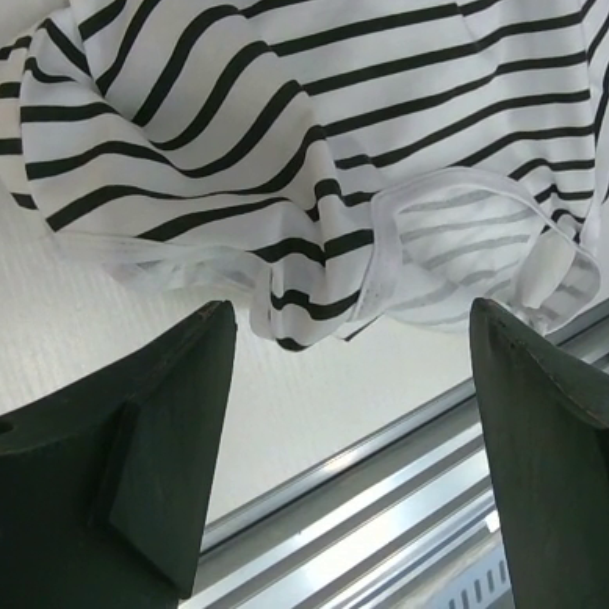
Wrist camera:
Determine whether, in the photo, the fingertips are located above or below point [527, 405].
Above
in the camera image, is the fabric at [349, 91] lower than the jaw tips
No
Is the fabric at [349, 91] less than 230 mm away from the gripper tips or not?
Yes
